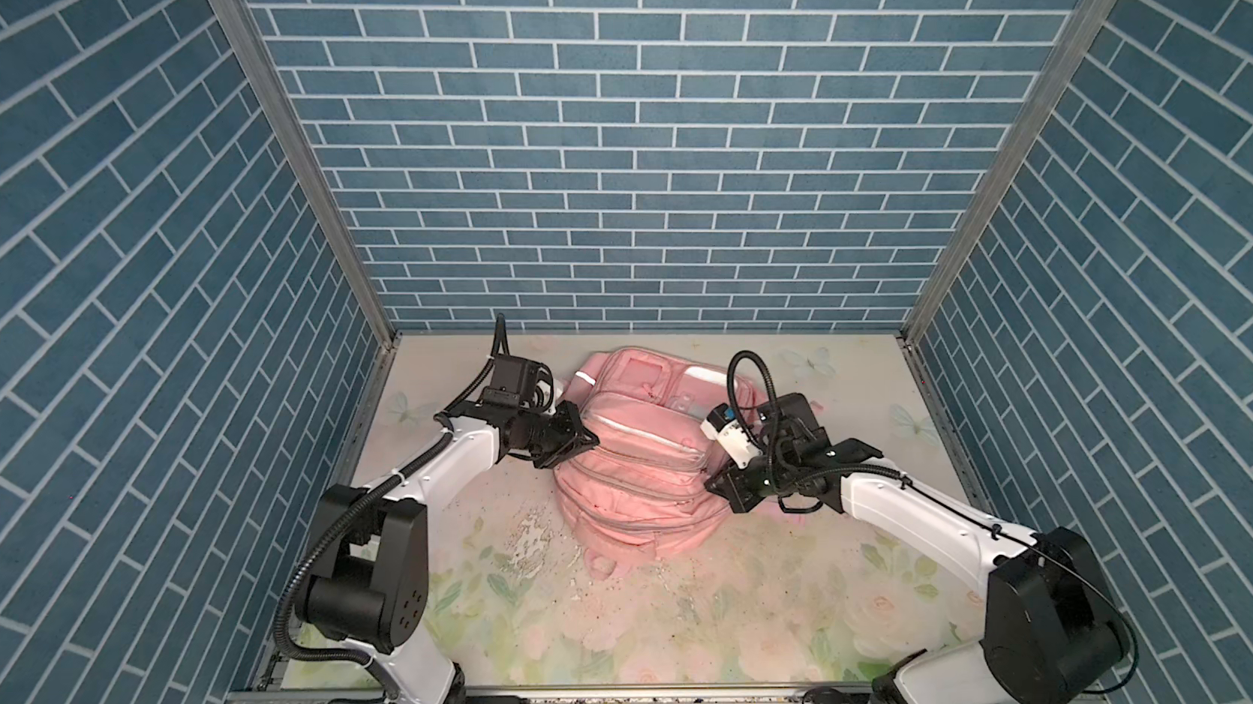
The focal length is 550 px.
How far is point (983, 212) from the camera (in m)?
1.019
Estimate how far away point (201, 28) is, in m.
0.735
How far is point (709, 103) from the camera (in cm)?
88.6
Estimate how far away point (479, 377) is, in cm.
74.1
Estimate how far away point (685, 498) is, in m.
0.875
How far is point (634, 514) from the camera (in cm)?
87.6
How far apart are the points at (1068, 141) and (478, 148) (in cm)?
93.1
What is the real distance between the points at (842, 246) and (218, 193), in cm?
104.8
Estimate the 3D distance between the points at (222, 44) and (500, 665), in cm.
96.8
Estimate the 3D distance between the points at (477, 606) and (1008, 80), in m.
1.169
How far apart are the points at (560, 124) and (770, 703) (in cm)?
94.4
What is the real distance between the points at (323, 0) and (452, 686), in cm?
93.5
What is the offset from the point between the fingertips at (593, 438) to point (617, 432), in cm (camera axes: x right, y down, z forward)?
3.9, -1.1, 0.5
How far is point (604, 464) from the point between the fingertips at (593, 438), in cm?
4.7
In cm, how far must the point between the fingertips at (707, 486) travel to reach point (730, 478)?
10.8
